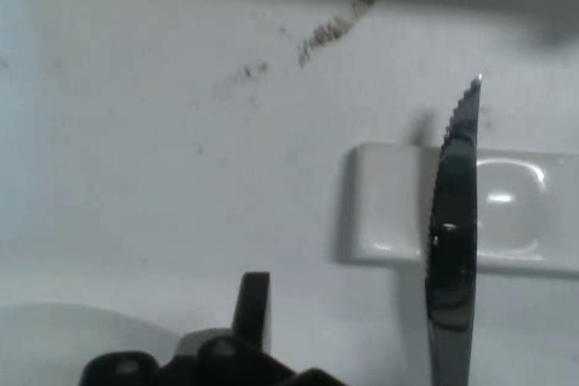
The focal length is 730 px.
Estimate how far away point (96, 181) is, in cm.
25.9
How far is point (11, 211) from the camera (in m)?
0.26
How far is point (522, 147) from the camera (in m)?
0.27
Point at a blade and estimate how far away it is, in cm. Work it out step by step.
Location: (452, 265)
Opposite edges: (427, 241), (476, 243)
Apparent size = √((476 - 427)² + (243 - 241)²) = 49 px
True size ≈ 1.6 cm
Depth = focal length × true size / apparent size = 730 × 1.6 / 49 = 23.8 cm
